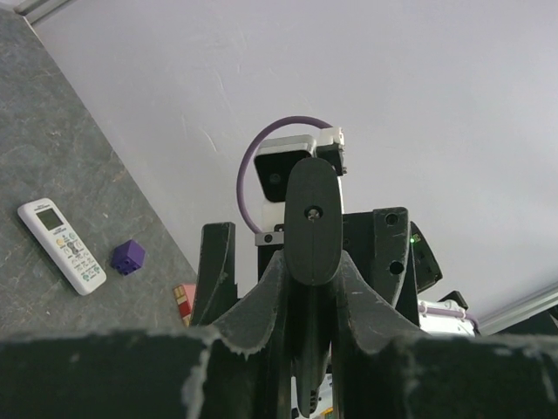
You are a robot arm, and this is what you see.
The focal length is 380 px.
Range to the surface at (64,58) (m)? 0.75 m.
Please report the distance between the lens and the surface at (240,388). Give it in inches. 2 in.
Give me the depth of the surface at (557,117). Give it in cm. 71 cm.
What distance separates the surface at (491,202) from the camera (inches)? 30 in.
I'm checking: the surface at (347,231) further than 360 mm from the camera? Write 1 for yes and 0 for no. 0
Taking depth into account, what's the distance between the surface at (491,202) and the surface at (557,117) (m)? 0.21 m.
